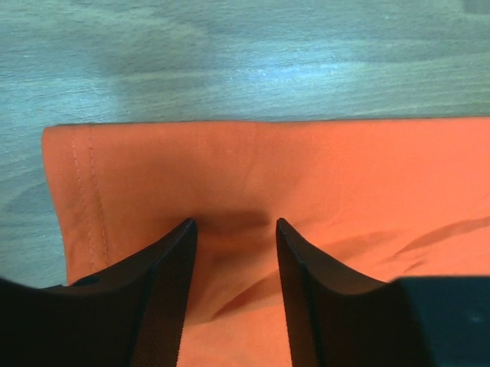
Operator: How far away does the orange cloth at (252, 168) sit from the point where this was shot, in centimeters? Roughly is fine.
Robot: 15 centimeters
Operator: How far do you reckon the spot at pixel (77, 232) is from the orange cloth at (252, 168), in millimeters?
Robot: 88 millimeters
